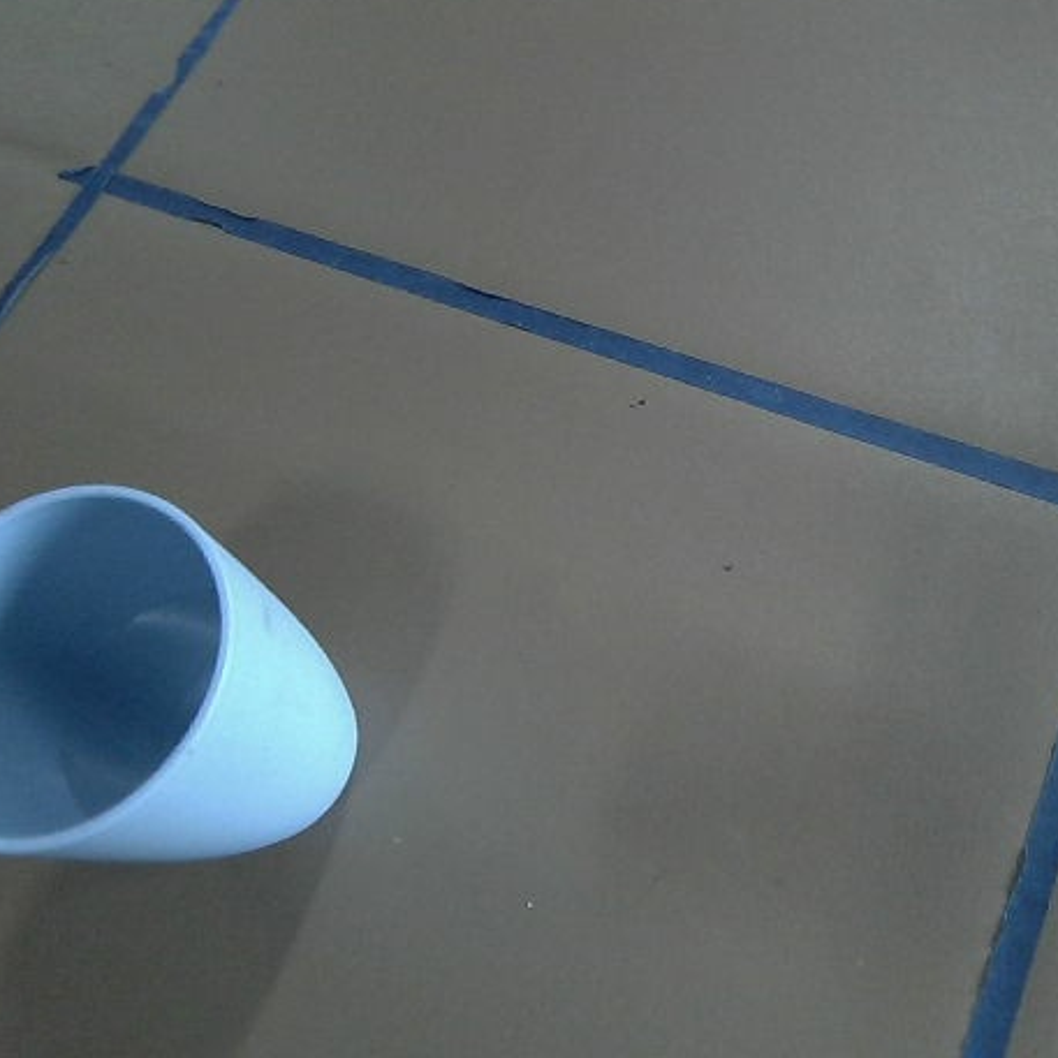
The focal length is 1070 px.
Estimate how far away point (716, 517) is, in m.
0.332
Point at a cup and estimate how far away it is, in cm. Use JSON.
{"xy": [135, 704], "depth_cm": 30.1}
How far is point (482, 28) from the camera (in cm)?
42.8
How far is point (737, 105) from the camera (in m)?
0.397
